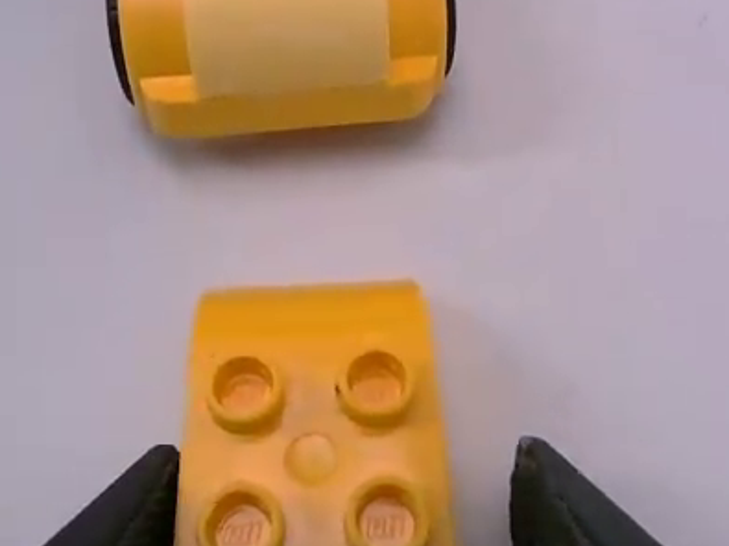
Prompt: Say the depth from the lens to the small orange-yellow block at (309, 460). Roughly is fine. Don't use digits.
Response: eighty-five millimetres

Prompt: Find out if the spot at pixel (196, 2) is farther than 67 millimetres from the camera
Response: yes

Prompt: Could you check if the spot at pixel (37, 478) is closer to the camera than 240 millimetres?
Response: yes

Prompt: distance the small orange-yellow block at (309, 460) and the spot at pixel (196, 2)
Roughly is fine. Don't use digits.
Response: seventy-one millimetres

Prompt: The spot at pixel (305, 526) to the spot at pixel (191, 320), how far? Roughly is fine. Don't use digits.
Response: forty-seven millimetres

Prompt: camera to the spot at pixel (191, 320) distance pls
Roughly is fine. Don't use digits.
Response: one hundred eighteen millimetres

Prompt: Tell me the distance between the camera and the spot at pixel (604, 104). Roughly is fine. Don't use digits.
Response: one hundred forty-five millimetres

